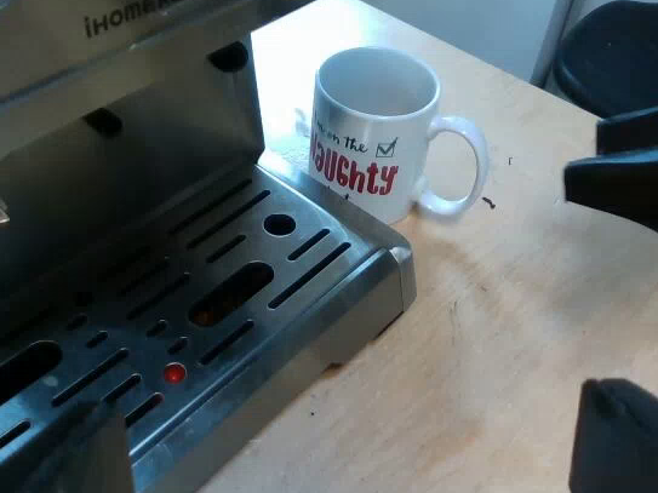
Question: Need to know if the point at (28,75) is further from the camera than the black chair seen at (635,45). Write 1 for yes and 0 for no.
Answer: 0

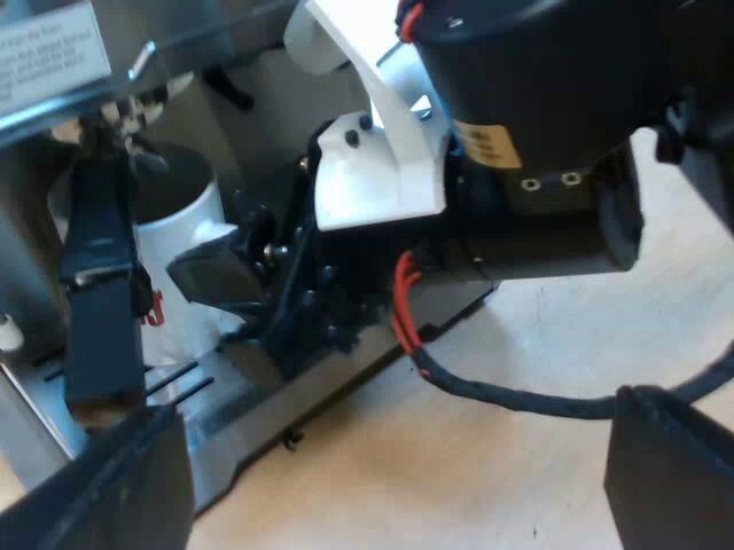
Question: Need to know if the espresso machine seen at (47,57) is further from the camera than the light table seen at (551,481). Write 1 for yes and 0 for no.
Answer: 0

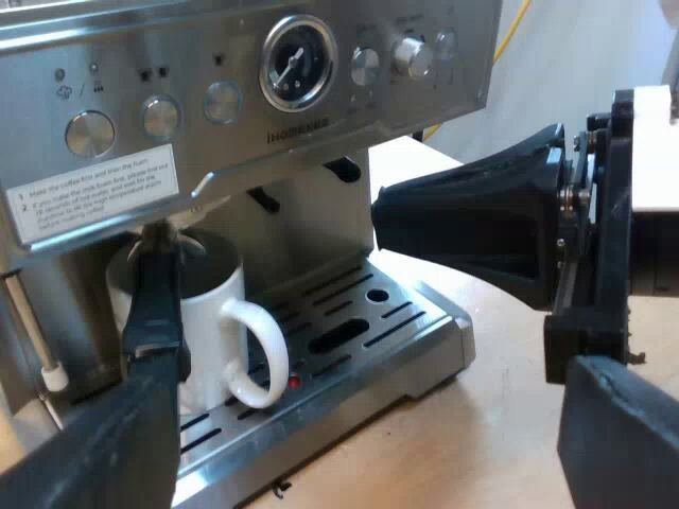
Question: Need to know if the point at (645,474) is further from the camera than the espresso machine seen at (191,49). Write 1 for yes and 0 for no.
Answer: 0

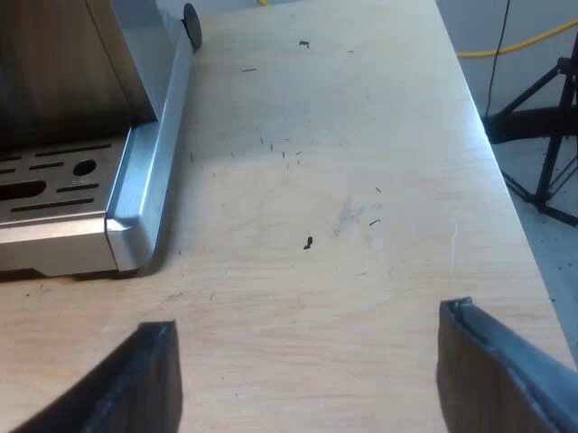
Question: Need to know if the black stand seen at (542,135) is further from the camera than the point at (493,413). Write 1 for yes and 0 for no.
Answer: 1

